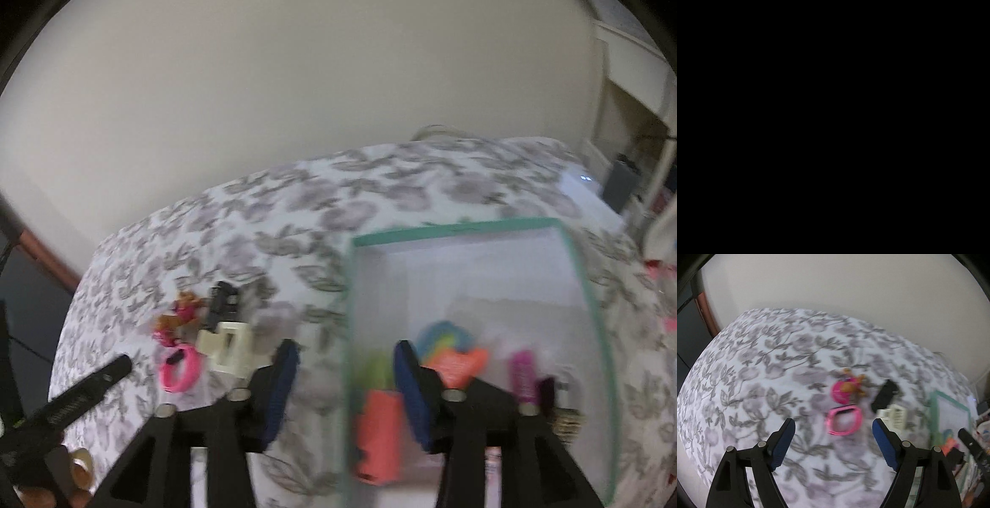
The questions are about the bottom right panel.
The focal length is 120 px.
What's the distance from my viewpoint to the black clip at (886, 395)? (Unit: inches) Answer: 8.3 inches
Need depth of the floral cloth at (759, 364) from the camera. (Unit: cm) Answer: 25.9 centimeters
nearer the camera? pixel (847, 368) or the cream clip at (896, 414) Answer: the cream clip at (896, 414)
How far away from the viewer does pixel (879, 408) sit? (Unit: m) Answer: 0.209 meters
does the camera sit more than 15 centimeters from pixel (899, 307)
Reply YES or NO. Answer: YES
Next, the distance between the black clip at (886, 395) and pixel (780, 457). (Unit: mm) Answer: 201 millimeters
